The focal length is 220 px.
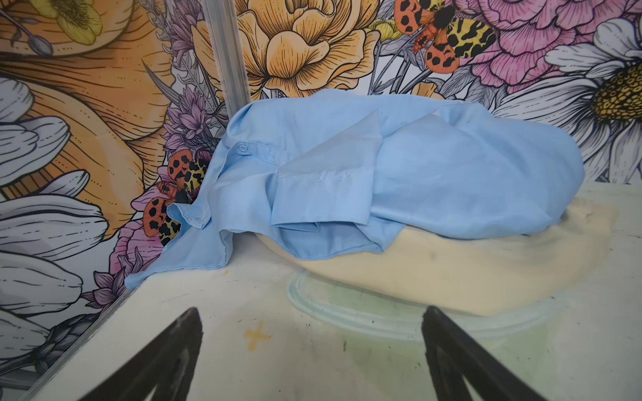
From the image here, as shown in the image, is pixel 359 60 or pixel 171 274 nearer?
pixel 171 274

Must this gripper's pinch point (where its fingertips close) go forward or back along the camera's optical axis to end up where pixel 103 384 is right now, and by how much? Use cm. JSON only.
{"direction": "back", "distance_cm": 3.6}

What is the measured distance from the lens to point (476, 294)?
197mm

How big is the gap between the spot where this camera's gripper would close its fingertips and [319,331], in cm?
12.6

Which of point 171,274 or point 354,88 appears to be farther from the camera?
point 354,88

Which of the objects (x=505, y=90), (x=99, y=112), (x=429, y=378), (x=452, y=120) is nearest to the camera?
(x=429, y=378)

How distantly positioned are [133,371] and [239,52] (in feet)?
1.57

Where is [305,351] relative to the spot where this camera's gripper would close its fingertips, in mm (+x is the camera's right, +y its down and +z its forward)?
(-6, 75, 97)

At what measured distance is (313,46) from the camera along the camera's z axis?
39.9 cm

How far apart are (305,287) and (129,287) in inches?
8.17

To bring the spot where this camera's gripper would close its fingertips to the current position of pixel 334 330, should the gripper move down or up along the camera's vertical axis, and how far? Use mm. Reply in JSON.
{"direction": "down", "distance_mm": 65}

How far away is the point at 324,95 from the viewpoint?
1.282 feet

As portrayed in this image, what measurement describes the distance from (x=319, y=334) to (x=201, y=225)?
212 millimetres

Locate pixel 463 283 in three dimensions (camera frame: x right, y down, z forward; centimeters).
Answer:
(13.2, 7.5, 19.8)

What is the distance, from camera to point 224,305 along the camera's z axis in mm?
227

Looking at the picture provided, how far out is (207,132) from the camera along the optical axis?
0.41 m

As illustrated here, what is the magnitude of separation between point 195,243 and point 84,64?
21.0 cm

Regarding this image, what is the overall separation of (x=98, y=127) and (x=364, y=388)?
35.2 centimetres

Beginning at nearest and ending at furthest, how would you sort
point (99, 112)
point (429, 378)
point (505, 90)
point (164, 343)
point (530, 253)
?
point (164, 343) → point (429, 378) → point (530, 253) → point (99, 112) → point (505, 90)

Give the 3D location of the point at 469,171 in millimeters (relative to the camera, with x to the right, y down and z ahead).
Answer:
(169, -22, 245)

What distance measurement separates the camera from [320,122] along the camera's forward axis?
0.37 m

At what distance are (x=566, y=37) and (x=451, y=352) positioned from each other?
45.2 cm

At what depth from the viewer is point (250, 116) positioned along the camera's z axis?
1.250 feet

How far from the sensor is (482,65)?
1.141 feet

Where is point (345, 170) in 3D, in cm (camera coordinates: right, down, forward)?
(3.2, -2.1, 22.7)

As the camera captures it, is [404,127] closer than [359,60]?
Yes

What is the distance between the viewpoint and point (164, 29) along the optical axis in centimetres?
30.9
